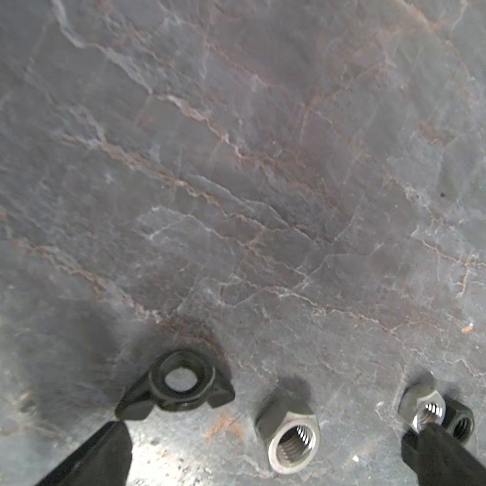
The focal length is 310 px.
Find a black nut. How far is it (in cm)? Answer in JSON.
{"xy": [459, 416], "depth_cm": 16.3}
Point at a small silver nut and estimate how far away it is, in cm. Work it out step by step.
Pixel: (287, 425)
Edge pixels: (264, 444), (318, 423)
Span in pixels = √((318 - 264)² + (444 - 423)²) = 58 px
Physical span ≈ 2.3 cm
Depth = focal length · physical span / span in pixels = 310 · 2.3 / 58 = 12.3 cm
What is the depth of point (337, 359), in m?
0.140
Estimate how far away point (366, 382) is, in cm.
14.9
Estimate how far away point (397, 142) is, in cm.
13.4
